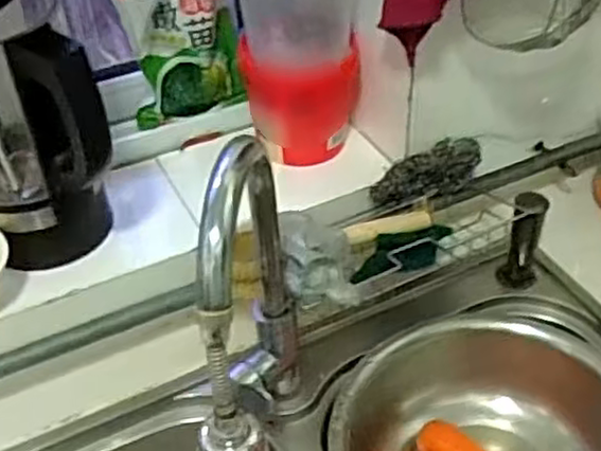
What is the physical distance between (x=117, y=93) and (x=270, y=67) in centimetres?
19.4

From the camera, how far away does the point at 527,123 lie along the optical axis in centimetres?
95.0

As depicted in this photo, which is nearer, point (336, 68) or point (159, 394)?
point (159, 394)

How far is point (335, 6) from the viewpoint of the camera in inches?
31.76

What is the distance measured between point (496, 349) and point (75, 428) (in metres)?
0.438

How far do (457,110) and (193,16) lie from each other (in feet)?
1.023

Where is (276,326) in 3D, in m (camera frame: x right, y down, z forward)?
(-0.023, 0.095, 0.718)

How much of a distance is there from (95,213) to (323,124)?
0.890 feet

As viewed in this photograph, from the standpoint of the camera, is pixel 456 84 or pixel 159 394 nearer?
pixel 159 394

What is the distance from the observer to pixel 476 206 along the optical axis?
0.876 m

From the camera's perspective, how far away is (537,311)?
82.7 centimetres

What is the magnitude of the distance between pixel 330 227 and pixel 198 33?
26.3 centimetres

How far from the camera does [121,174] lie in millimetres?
866

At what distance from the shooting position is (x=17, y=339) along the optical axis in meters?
0.769

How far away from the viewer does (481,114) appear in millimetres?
903

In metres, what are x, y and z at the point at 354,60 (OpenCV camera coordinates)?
(0.061, -0.184, 0.866)

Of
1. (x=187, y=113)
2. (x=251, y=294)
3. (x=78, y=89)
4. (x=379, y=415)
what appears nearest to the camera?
(x=78, y=89)

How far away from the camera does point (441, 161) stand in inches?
33.38

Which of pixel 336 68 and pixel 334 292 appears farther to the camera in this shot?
pixel 336 68

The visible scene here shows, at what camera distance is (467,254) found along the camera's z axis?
0.800m

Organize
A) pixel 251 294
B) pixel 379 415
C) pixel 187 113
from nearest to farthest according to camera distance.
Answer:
pixel 251 294 < pixel 379 415 < pixel 187 113

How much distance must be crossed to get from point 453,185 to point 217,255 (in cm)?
44.7

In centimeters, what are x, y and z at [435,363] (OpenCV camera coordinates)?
(15.1, 15.5, 84.6)
